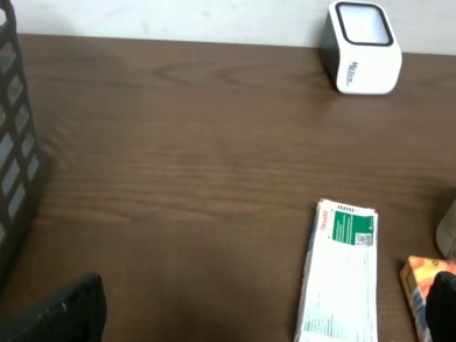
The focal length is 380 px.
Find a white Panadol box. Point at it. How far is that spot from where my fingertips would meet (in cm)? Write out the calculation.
Where the fingertips would meet: pixel (262, 292), depth ≈ 9.5 cm
White Panadol box: pixel (337, 319), depth ≈ 25.6 cm
Forward = object depth − fingertip depth = 25.6 − 9.5 = 16.1 cm
Right of the fingertips ≈ 4.9 cm
Down from the fingertips ≈ 7.5 cm
Straight-line distance = √(forward² + right² + down²) = √(16.1² + 4.9² + 7.5²) = 18.4 cm
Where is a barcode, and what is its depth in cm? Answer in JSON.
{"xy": [363, 238], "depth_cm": 31.1}
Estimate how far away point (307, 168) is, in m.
0.40
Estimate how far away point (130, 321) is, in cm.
26.3
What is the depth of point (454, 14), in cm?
62.0
